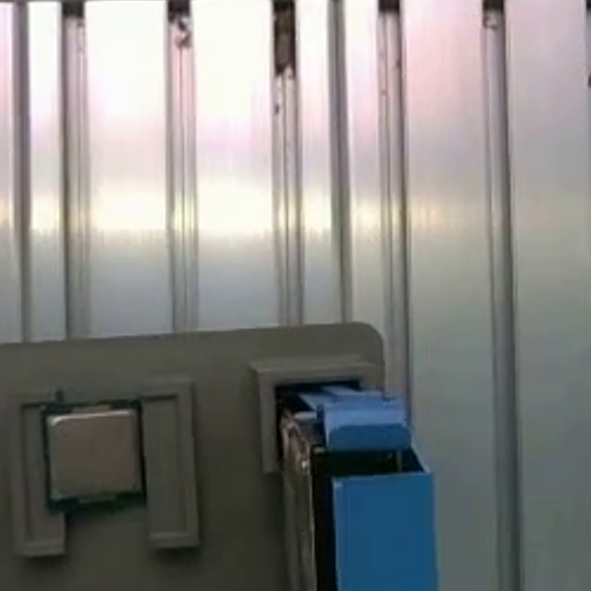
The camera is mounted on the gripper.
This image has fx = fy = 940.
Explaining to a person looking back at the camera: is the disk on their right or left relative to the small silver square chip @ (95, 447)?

left

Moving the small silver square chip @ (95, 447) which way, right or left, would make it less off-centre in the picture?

right

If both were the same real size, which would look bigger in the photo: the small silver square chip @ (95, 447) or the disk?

the disk

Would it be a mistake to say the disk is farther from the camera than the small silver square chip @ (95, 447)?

yes

